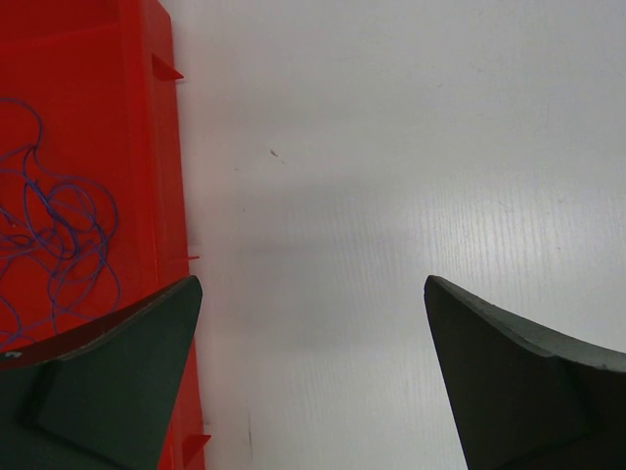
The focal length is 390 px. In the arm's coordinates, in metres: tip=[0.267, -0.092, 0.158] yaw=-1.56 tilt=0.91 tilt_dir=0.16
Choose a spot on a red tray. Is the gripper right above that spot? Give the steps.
Red tray: pixel (90, 63)
Going straight down, the gripper lands at: (349, 264)
Gap right in the picture ~ -0.222 m
Gap up in the picture ~ 0.170 m
Picture right, in the arm's axes = (cos(yaw), sin(yaw)) = (cos(-1.56), sin(-1.56)) = (0.011, -1.000)
Picture up, in the arm's axes = (-sin(yaw), cos(yaw)) = (1.000, 0.011)
Move = gap right * picture right + gap up * picture up = -0.222 * (0.011, -1.000) + 0.170 * (1.000, 0.011) = (0.168, 0.224) m
New position = tip + move = (0.267, -0.092) + (0.168, 0.224) = (0.435, 0.132) m
Length of the move = sqrt(0.168**2 + 0.224**2) = 0.280 m
Lined up (within 0.02 m)? 0.280 >= 0.02, so no
